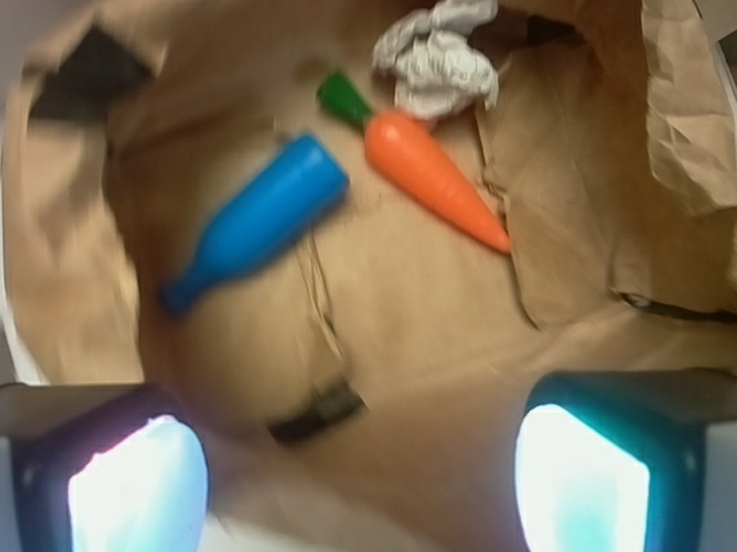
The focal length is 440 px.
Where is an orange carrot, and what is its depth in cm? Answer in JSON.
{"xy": [433, 177], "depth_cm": 21.9}
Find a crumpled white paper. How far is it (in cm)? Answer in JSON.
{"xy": [436, 54], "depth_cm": 19.2}
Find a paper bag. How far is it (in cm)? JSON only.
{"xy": [634, 198], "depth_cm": 22.5}
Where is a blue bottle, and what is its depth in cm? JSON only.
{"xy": [259, 220], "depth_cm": 20.7}
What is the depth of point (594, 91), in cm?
22.6
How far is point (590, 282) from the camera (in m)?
0.234
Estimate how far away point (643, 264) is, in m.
0.216
